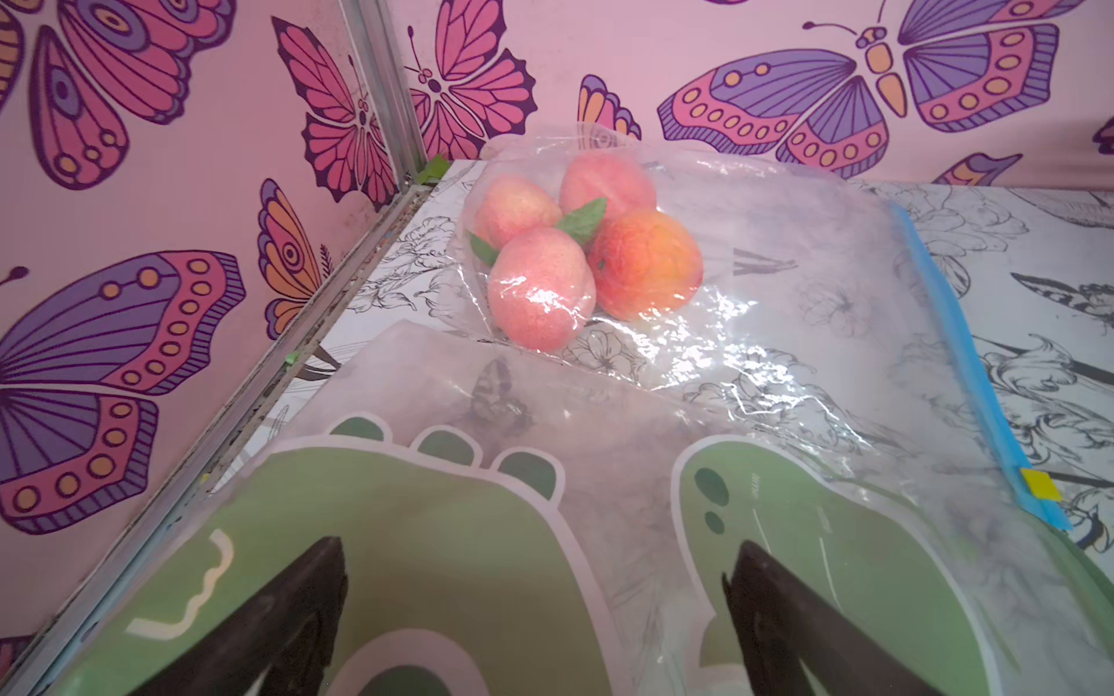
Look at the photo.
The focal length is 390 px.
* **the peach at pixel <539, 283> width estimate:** 6.3 centimeters
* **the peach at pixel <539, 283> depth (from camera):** 21.9 centimeters
